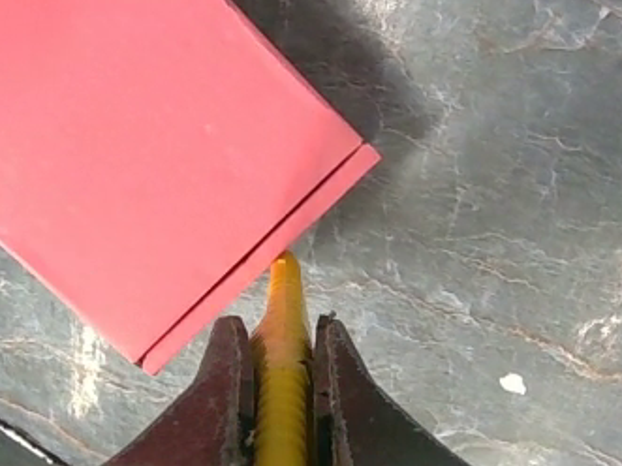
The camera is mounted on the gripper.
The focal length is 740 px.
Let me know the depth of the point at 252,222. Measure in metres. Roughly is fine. Approximately 0.18 metres
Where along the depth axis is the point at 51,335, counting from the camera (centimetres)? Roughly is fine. Approximately 29 centimetres
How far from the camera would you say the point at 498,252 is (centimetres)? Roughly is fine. Approximately 19 centimetres
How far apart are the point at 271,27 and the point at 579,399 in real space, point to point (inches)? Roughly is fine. Approximately 5 inches
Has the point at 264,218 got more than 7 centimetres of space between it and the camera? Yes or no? Yes
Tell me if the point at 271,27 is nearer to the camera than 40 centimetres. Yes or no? Yes
